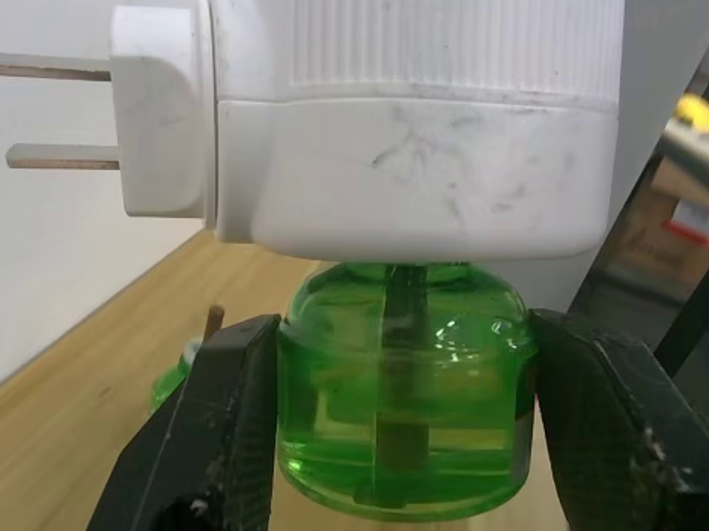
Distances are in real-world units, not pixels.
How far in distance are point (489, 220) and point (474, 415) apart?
31mm

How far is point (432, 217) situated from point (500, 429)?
36 mm

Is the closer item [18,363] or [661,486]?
[661,486]

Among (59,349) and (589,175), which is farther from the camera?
(59,349)

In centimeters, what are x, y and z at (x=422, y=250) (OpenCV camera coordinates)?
(0.8, -0.2, 7.1)

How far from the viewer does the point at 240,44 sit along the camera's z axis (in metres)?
0.068

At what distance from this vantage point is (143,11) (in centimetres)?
7.3

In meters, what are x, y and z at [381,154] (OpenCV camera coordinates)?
(0.003, -0.012, 0.068)

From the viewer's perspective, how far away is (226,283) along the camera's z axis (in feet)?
1.372

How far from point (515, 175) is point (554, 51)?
15 mm

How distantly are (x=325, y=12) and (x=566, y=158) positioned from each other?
33 millimetres

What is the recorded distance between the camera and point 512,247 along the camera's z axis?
7.2 cm

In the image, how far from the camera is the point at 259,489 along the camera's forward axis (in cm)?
7.7

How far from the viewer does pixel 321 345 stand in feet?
0.282

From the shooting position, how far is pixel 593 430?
0.074m

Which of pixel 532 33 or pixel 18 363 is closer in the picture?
pixel 532 33

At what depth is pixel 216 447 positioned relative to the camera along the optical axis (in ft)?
0.206
